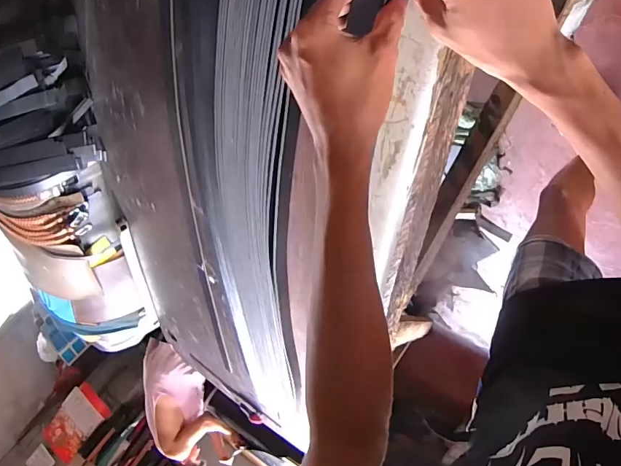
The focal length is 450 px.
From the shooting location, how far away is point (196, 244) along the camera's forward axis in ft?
2.77

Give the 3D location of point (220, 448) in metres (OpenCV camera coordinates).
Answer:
(-0.629, 1.268, 2.475)

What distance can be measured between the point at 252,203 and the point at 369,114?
1.046ft

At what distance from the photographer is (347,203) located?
0.30 m

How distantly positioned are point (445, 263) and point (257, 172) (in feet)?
3.79

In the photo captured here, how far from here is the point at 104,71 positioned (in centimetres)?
73.1

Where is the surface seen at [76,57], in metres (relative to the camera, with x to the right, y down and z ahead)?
(-0.494, -0.318, 0.758)

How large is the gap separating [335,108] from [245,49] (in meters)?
0.20

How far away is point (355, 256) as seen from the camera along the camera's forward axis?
31.8 centimetres

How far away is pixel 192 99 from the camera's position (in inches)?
21.68

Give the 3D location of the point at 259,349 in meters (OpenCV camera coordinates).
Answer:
(-0.116, 0.238, 0.912)

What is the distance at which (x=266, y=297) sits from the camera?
2.345 ft

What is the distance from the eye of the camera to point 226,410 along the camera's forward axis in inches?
92.68

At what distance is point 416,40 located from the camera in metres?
0.33

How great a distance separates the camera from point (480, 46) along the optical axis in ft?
0.80

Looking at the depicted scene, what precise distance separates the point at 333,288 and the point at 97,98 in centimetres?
73.3
